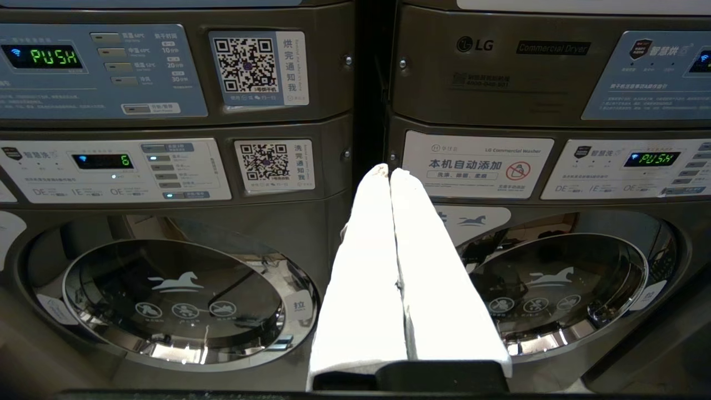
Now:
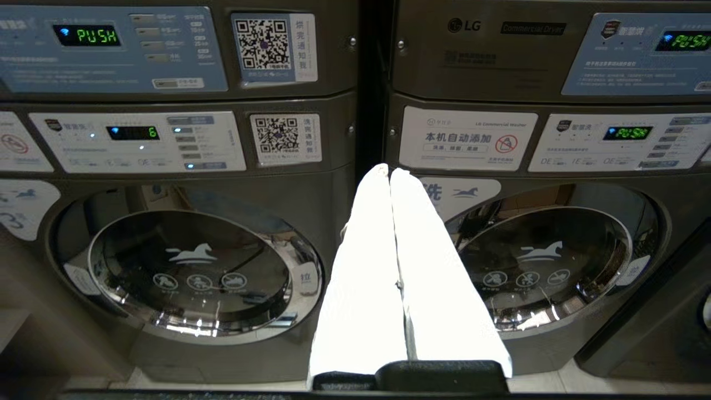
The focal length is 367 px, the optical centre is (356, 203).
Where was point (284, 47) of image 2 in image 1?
[270, 68]
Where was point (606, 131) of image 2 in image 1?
[629, 157]
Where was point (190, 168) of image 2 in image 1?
[169, 197]
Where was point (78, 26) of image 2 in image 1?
[31, 46]
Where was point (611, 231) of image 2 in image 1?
[626, 257]
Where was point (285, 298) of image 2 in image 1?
[278, 324]
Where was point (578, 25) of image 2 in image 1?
[604, 45]
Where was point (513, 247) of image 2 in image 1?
[522, 273]
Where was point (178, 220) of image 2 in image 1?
[160, 248]
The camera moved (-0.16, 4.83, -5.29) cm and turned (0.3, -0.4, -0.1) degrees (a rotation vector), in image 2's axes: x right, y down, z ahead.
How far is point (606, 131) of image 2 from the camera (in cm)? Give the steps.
Match in image 1: (629, 157)
Lens distortion: small
Without the rotation = (629, 157) rotated by (-0.3, 0.4, 0.1) degrees = (633, 159)
Shift in y = 159 - 131 = 28 px
Pixels from centre = 159 - 203 = -44 px
Depth = (focal length * move down - pixels from centre * move ahead) / shift = (367 * 4.83 - (-44) * (-5.29)) / 28 = (1772.61 - 232.76) / 28 = 1539.85 / 28 = 55.0 cm
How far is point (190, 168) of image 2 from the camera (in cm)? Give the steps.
Match in image 1: (169, 197)
Lens distortion: small
Without the rotation = (169, 197) rotated by (-0.3, 0.4, 0.1) degrees = (172, 199)
Shift in y = 199 - 168 = 31 px
Pixels from centre = 199 - 203 = -4 px
Depth = (focal length * move down - pixels from centre * move ahead) / shift = (367 * 4.83 - (-4) * (-5.29)) / 31 = (1772.61 - 21.16) / 31 = 1751.45 / 31 = 56.5 cm
